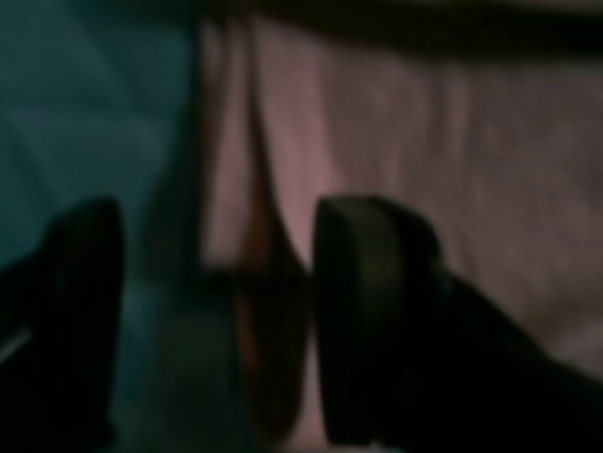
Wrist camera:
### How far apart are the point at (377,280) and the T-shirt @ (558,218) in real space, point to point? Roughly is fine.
10 centimeters

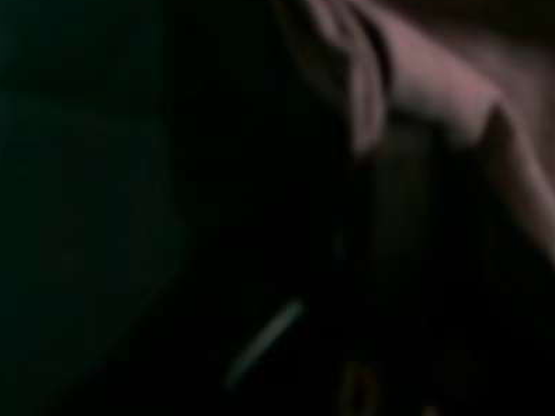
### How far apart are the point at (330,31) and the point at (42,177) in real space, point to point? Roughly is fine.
4 centimeters

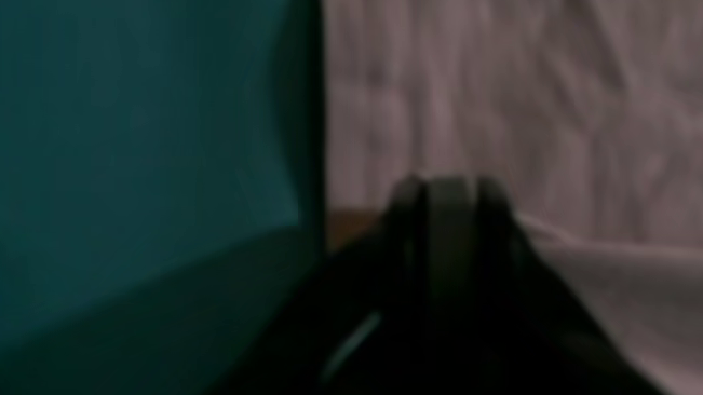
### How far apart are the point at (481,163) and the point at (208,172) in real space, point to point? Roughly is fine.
6 centimeters

